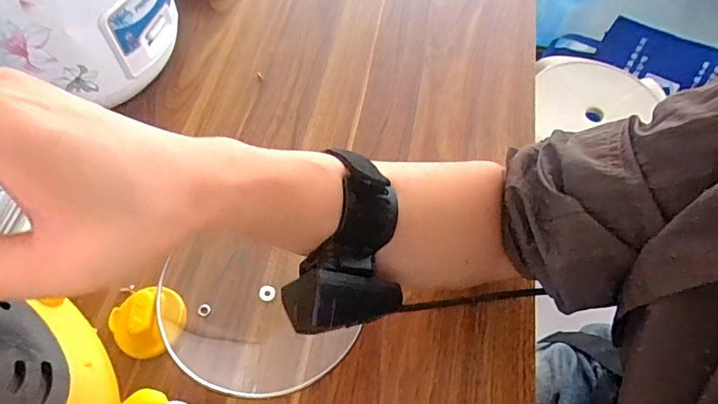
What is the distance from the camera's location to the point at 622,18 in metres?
1.410

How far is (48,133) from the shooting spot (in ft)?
0.553

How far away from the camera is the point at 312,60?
53.7cm

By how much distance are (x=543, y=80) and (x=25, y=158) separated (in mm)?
902

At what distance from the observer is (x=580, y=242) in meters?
0.281

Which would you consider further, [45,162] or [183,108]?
[183,108]

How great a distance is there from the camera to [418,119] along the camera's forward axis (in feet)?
1.621

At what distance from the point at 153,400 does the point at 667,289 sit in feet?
0.957

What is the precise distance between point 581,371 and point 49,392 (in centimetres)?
46.5

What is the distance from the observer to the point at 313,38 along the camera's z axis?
1.841 ft

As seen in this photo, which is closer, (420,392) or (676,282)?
(676,282)

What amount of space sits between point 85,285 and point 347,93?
372mm

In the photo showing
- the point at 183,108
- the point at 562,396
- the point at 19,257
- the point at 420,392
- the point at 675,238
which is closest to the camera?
the point at 19,257

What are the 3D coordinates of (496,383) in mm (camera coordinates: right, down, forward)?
(105, 138, 373)

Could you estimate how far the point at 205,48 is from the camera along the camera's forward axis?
21.66 inches

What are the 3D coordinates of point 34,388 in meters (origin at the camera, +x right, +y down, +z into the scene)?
(-0.139, 0.080, 0.210)

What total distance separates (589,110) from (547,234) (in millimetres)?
704

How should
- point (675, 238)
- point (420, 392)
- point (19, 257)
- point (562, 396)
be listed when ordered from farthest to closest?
point (562, 396)
point (420, 392)
point (675, 238)
point (19, 257)

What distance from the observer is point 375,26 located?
0.564 m

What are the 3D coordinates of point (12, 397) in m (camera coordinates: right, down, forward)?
(-0.140, 0.079, 0.198)

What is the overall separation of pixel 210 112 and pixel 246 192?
1.005 ft

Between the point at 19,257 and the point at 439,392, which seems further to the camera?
the point at 439,392

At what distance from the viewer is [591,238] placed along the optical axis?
279 mm
